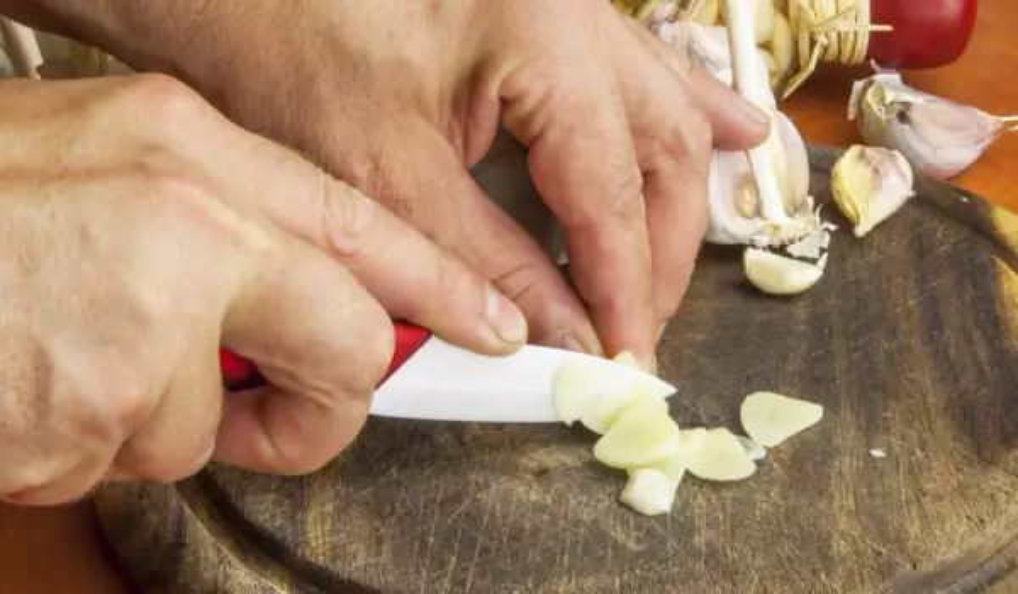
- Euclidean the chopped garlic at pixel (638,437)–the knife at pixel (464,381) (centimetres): 5
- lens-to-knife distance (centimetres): 49
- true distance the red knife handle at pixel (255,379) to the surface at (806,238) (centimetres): 21
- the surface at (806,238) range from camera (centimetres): 59
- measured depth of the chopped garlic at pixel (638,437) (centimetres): 50
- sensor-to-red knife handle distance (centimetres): 46
